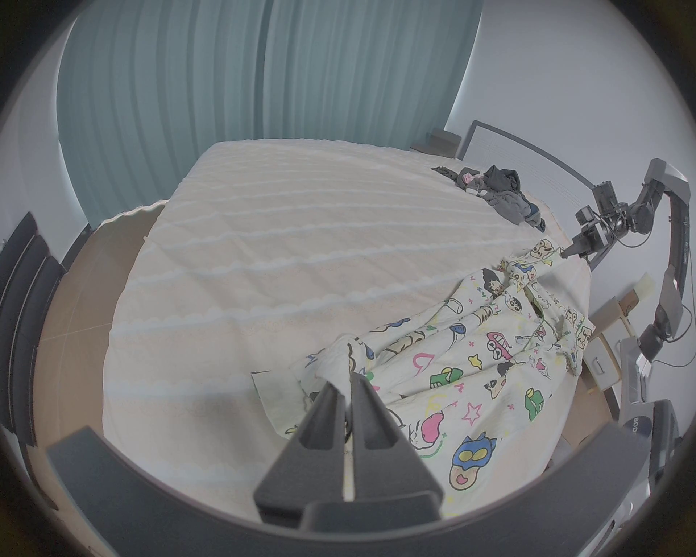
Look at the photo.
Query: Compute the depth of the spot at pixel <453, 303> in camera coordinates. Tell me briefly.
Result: 224 mm from the camera.
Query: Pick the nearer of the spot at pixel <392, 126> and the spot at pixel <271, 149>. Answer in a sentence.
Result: That would be the spot at pixel <271, 149>.
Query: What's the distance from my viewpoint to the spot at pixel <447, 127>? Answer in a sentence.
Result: I'd say 1466 mm.
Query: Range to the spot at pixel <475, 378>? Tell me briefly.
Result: Depth: 157 mm.
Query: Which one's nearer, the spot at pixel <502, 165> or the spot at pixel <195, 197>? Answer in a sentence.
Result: The spot at pixel <195, 197> is in front.
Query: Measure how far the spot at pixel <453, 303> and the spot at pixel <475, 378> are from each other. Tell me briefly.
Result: Best guess: 98 mm.
